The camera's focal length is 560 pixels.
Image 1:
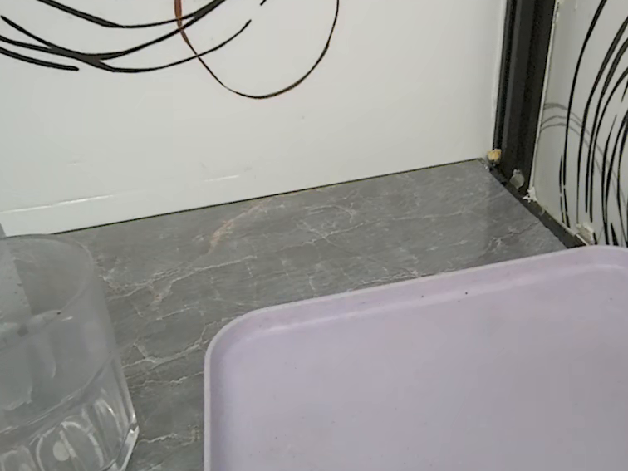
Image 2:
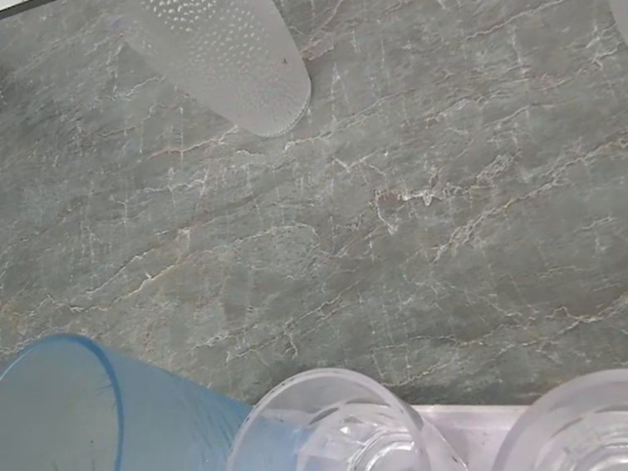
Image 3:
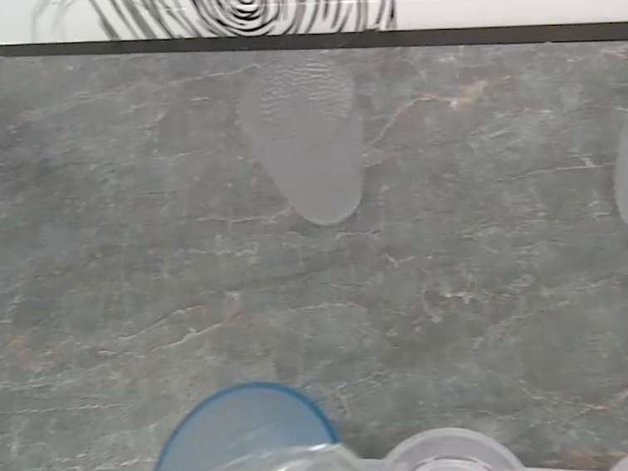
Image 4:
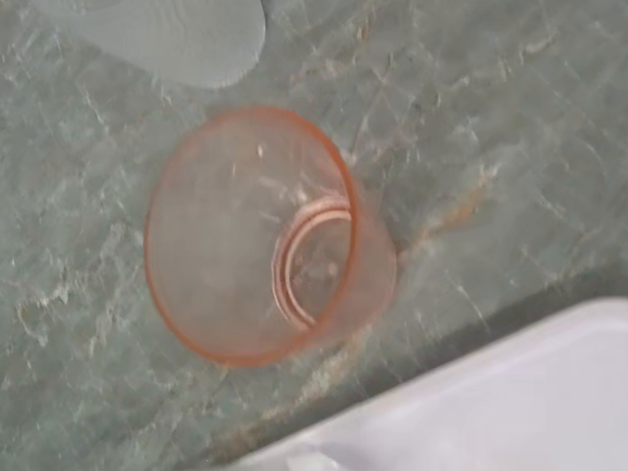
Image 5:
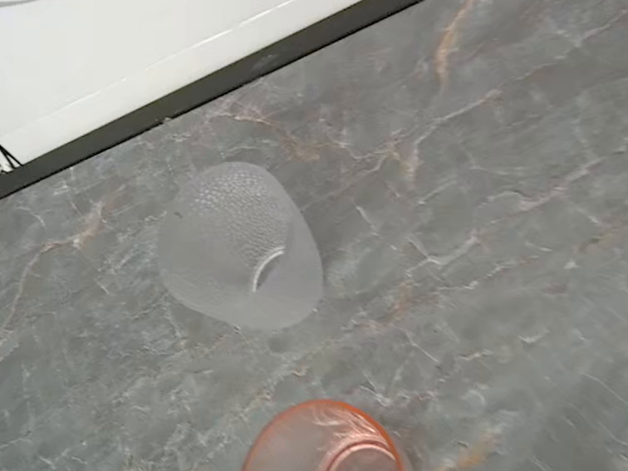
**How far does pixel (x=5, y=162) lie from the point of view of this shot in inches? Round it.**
about 20 inches

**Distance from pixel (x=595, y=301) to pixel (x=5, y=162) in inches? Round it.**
about 18 inches

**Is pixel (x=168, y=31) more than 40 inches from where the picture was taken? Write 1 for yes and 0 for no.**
0

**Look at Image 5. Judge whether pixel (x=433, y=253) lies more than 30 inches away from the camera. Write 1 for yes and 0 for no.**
0

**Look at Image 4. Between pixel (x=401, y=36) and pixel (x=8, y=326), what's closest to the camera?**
pixel (x=401, y=36)

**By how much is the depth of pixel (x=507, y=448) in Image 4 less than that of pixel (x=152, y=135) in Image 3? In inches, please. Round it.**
13 inches

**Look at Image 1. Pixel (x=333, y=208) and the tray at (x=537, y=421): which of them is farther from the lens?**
pixel (x=333, y=208)

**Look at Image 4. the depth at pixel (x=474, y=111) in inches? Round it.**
about 9 inches

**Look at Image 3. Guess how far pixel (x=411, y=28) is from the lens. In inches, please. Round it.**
about 22 inches

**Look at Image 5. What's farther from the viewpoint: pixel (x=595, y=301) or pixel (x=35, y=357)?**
pixel (x=35, y=357)

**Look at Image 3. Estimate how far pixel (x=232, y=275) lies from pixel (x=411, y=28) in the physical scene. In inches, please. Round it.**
about 11 inches

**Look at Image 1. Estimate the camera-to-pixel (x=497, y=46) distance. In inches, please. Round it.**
about 19 inches

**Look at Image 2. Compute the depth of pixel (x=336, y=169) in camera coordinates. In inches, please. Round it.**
about 14 inches

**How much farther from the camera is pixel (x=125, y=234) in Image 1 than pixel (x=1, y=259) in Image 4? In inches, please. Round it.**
5 inches

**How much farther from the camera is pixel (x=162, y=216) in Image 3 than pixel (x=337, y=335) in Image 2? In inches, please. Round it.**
7 inches

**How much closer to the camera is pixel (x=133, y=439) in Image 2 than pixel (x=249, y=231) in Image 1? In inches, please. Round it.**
10 inches

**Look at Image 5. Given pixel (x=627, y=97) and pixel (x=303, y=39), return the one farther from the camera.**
pixel (x=303, y=39)

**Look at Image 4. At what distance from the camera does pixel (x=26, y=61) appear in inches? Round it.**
about 14 inches

